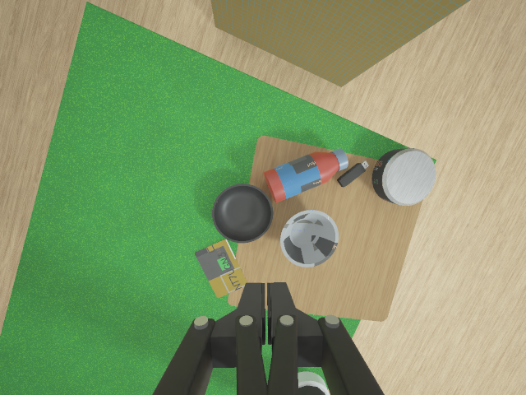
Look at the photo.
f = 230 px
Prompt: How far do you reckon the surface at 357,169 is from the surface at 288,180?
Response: Approximately 119 mm.

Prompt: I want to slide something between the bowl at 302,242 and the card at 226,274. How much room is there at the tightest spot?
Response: Approximately 80 mm.

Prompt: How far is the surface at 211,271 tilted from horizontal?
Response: Approximately 0°.

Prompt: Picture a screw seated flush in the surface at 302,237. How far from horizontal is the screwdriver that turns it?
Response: Approximately 90°.

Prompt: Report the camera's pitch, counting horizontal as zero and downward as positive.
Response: Approximately 78°.

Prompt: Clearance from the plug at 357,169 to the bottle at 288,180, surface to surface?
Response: Approximately 16 mm.

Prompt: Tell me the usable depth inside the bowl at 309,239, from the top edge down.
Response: Approximately 30 mm.

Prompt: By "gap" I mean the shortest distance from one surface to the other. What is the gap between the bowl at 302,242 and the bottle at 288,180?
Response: Approximately 25 mm.

